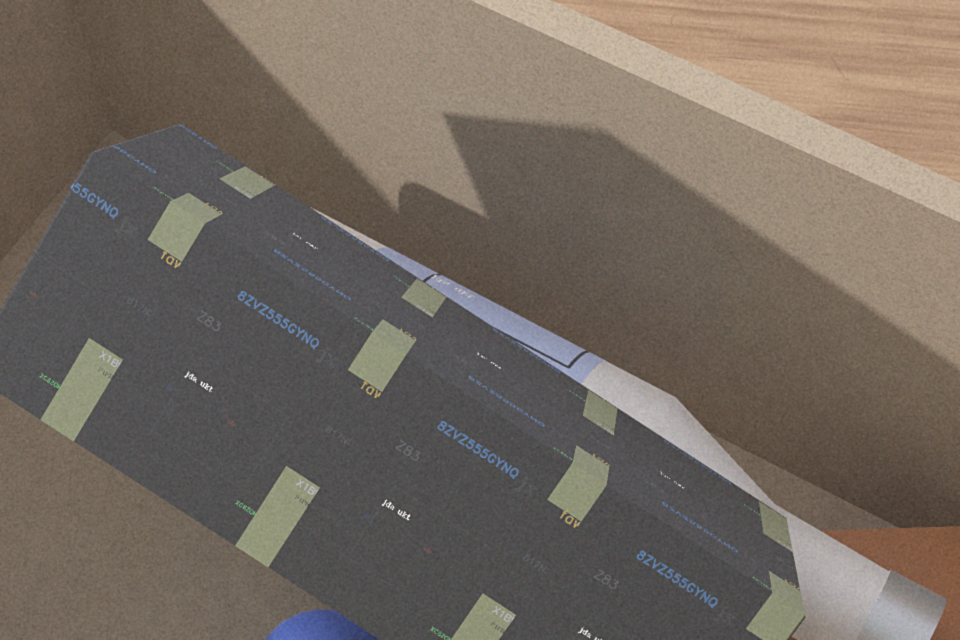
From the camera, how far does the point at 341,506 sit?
0.41 meters

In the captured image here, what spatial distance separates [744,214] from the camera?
0.47 metres

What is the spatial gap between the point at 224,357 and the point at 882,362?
0.20 metres

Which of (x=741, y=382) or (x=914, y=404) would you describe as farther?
(x=741, y=382)

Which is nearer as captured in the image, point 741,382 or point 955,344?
point 955,344

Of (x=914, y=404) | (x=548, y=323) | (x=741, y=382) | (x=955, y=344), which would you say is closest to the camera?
(x=955, y=344)

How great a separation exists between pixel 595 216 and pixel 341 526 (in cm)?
15.0

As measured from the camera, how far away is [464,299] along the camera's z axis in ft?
1.66

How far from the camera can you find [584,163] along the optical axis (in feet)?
1.63

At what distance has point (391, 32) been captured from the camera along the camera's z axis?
0.50 metres

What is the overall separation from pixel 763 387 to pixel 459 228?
0.364 ft

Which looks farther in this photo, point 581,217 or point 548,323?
point 548,323

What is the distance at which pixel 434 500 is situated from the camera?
1.326 feet

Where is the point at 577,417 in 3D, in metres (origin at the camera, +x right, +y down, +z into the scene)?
(0.025, 0.025, 0.436)

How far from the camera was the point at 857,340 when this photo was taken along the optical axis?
1.621ft

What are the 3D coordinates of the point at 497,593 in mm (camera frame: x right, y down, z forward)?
(4, 65, 407)

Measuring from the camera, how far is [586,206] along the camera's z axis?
1.686 ft

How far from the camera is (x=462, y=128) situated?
516mm

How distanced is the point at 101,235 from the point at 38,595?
0.645ft

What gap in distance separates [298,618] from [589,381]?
4.50 inches

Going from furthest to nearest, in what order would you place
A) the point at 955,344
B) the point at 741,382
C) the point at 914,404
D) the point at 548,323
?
1. the point at 548,323
2. the point at 741,382
3. the point at 914,404
4. the point at 955,344

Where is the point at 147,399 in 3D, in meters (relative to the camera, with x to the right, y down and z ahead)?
(-0.079, 0.019, 0.407)

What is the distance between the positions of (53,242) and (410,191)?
18.0 centimetres
